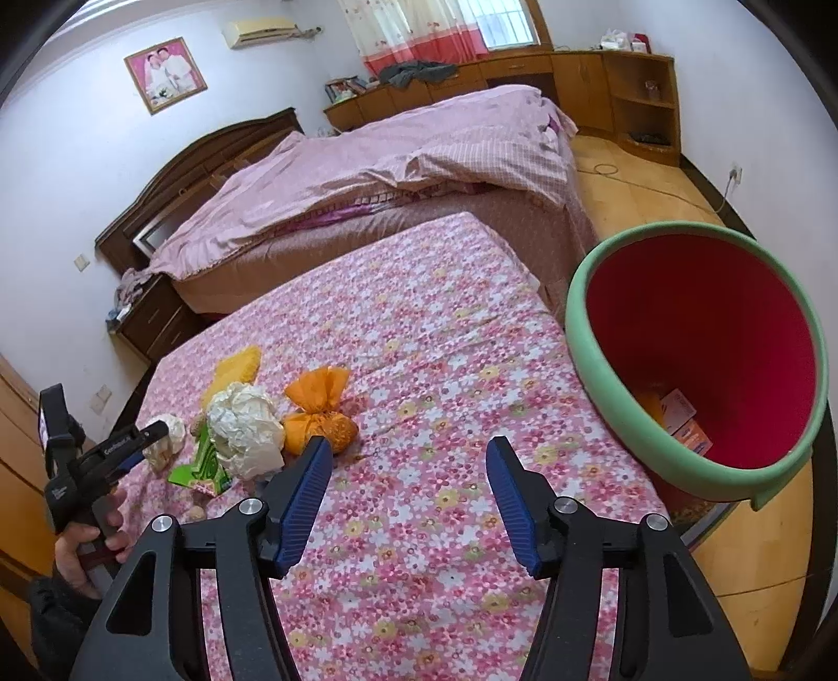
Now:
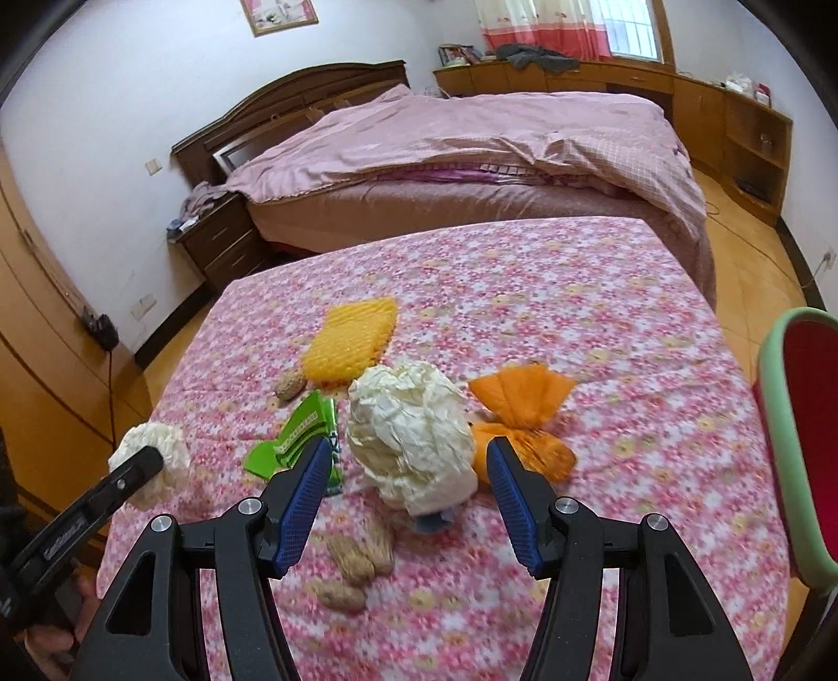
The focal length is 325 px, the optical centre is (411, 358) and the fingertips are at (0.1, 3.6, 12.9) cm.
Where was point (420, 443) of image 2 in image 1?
[234, 429]
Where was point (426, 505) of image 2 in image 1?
[248, 470]
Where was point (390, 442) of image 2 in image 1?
[221, 433]
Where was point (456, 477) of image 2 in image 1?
[258, 447]
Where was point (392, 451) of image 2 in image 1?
[225, 439]
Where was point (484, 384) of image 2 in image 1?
[291, 389]
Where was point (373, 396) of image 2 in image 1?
[211, 409]
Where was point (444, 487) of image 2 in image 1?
[252, 454]
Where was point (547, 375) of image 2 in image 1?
[331, 371]
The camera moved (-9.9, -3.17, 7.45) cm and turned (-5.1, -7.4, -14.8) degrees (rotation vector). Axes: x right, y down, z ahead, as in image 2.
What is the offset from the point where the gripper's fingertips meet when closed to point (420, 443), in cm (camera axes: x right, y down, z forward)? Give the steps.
In image 1: (234, 429)
Lens distortion: too large to triangulate
Estimated depth ~ 12.4 cm
Right of the camera = (x - centre x) * depth / focal length = (420 - 411) * 12.4 / 325 = 0.3 cm
Down from the camera = (y - centre y) * depth / focal length = (443 - 358) * 12.4 / 325 = 3.2 cm
From the fingertips = (right, down, depth) - fingertips = (0.3, 3.2, 12.4) - (0.1, 3.6, 12.9) = (0.2, -0.4, -0.5) cm
Between the fingers? yes
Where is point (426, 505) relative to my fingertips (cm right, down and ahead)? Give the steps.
In image 1: (248, 470)
Lens distortion: too large to triangulate
Estimated depth ~ 12.5 cm
Right of the camera ~ 0.6 cm
Down from the camera ~ 6.1 cm
From the fingertips = (right, down, depth) - fingertips = (0.6, 6.1, 12.5) - (0.1, 3.6, 12.9) = (0.5, 2.5, -0.4) cm
Between the fingers? no
